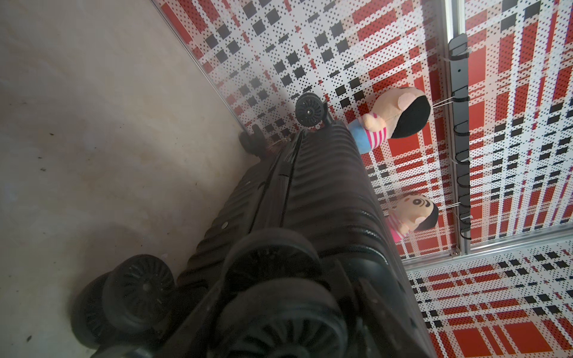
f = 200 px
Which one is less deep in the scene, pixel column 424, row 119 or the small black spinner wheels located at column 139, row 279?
the small black spinner wheels located at column 139, row 279
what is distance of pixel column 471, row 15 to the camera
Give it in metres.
0.36 m
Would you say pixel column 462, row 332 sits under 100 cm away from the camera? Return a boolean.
true
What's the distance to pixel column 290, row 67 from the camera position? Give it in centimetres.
45 cm
